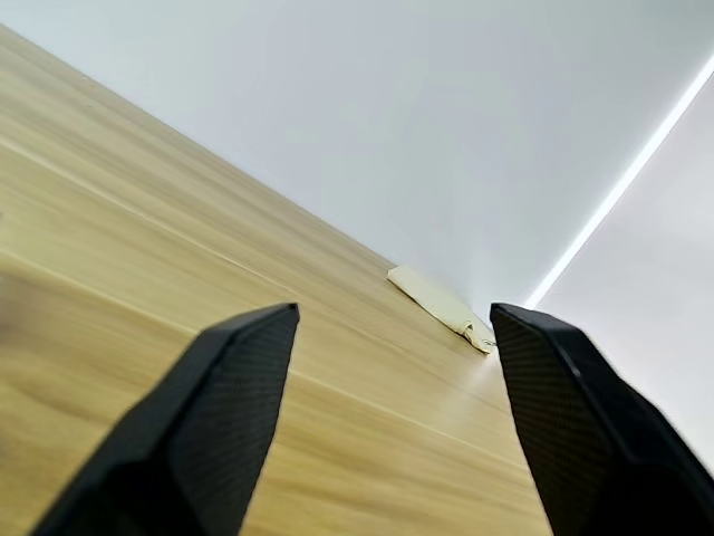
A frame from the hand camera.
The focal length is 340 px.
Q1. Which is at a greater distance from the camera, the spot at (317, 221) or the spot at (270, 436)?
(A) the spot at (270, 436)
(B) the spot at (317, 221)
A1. (B) the spot at (317, 221)

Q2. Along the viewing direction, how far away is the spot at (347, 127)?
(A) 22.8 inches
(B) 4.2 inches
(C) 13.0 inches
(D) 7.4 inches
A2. (A) 22.8 inches

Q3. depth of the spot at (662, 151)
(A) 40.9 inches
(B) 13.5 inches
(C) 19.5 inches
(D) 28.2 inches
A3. (D) 28.2 inches

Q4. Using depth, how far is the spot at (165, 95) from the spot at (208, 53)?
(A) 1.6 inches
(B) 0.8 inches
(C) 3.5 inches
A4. (C) 3.5 inches

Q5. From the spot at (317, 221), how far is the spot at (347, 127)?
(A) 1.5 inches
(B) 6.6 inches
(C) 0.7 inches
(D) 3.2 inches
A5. (B) 6.6 inches

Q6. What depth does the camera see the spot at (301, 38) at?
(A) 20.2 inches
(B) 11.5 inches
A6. (A) 20.2 inches

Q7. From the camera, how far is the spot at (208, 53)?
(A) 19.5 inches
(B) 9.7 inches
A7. (A) 19.5 inches

